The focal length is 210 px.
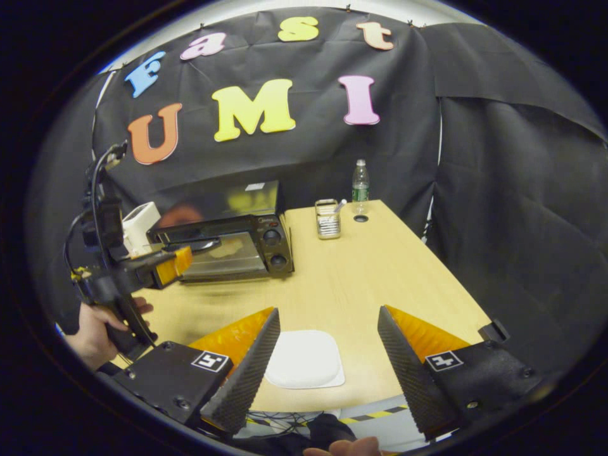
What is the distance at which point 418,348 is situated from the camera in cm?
7.4

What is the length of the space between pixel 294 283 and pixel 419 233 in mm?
987

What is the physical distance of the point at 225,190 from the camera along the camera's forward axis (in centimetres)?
58.8

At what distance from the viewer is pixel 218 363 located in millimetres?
64

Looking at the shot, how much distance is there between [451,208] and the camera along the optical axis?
844mm

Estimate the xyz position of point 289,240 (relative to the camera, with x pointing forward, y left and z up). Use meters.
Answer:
(0.512, 0.038, -0.035)

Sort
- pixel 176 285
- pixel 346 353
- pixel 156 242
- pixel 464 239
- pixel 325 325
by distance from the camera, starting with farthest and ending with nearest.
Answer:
pixel 464 239
pixel 176 285
pixel 156 242
pixel 325 325
pixel 346 353

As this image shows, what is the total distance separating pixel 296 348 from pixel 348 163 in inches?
33.03

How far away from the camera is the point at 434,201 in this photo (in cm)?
97.7

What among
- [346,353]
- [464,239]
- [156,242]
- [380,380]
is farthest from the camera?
[464,239]

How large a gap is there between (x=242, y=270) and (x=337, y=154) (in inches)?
26.83

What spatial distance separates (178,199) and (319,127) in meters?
0.735

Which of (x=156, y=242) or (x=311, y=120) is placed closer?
(x=156, y=242)

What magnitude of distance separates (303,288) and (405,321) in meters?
0.374

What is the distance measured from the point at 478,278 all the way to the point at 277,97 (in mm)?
1341

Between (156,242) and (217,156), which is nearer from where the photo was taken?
(156,242)

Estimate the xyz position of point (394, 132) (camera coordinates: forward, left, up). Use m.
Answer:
(0.806, -0.422, 0.529)

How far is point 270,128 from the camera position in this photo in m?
0.780

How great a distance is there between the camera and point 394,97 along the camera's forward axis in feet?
2.333

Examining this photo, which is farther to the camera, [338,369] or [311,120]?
[311,120]

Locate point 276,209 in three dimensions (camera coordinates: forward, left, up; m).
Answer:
(0.428, 0.059, 0.043)

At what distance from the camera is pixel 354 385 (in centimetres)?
23.2

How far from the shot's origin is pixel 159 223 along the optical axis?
436 mm
